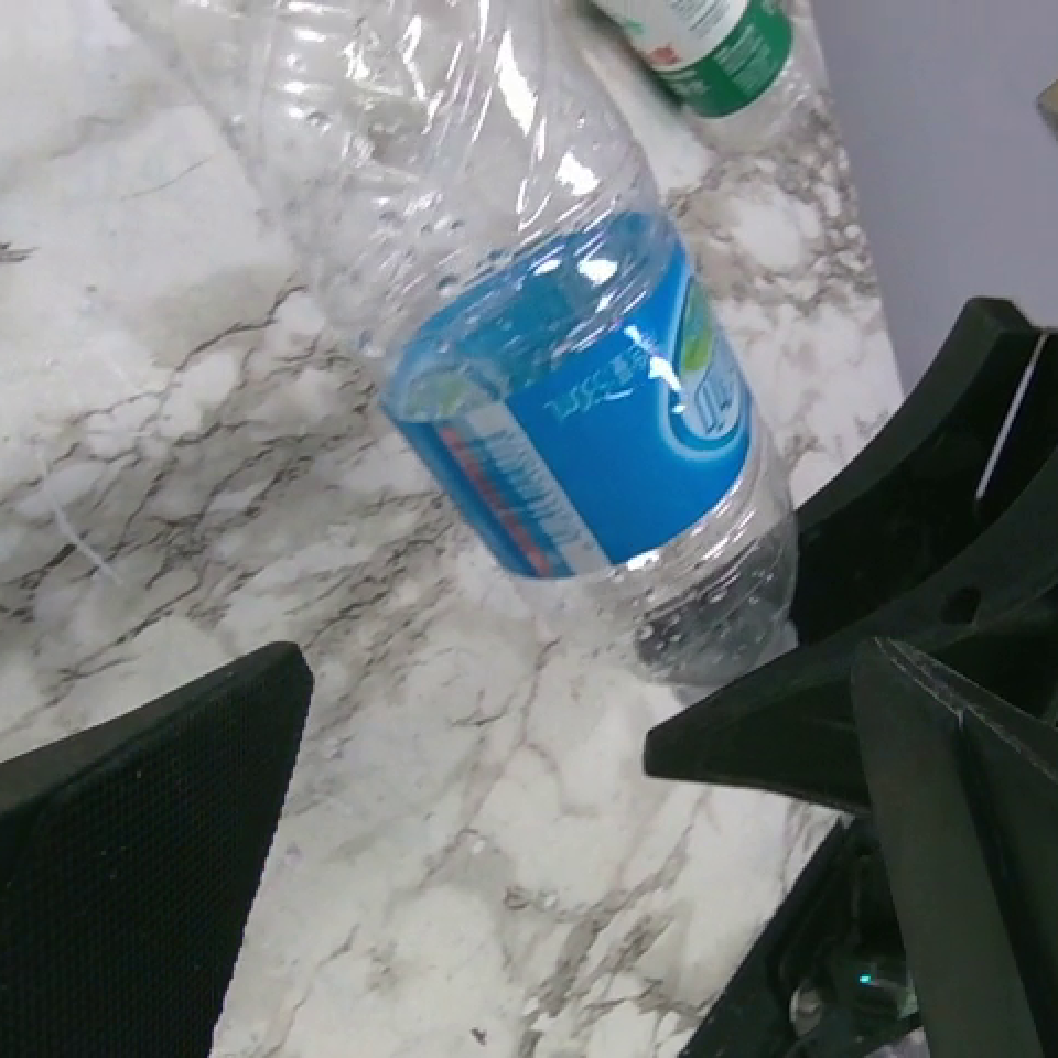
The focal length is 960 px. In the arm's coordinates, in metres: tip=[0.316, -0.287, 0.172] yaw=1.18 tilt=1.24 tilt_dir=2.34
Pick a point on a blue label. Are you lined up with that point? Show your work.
Blue label: pixel (585, 457)
Spot straight below the gripper: (119, 679)
Gap right in the picture ≈ 0.004 m
Gap up in the picture ≈ 0.033 m
Picture right, in the arm's axes = (cos(yaw), sin(yaw)) = (cos(1.18), sin(1.18)) = (0.381, 0.925)
Picture up, in the arm's axes = (-sin(yaw), cos(yaw)) = (-0.925, 0.381)
Move = gap right × picture right + gap up × picture up = 0.004 × (0.381, 0.925) + 0.033 × (-0.925, 0.381) = (-0.029, 0.016) m
Target = tip + move = (0.316, -0.287) + (-0.029, 0.016) = (0.287, -0.271) m
Distance to move = √((-0.029)² + 0.016²) = 0.033 m
Lined up (within 0.02 m)? 0.033 ≥ 0.02, so no
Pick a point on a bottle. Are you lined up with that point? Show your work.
Bottle: pixel (430, 137)
Spot straight below the gripper: (119, 679)
Gap right in the picture ≈ -0.026 m (as if seen from straight overhead; perspective puts the point's pixel right of the landing spot)
Gap up in the picture ≈ 0.079 m
Picture right, in the arm's axes = (cos(yaw), sin(yaw)) = (cos(1.18), sin(1.18)) = (0.381, 0.925)
Picture up, in the arm's axes = (-sin(yaw), cos(yaw)) = (-0.925, 0.381)
Move = gap right × picture right + gap up × picture up = -0.026 × (0.381, 0.925) + 0.079 × (-0.925, 0.381) = (-0.083, 0.006) m
Target = tip + move = (0.316, -0.287) + (-0.083, 0.006) = (0.233, -0.281) m
Distance to move = √((-0.083)² + 0.006²) = 0.083 m
Lined up (within 0.02 m)? 0.083 ≥ 0.02, so no
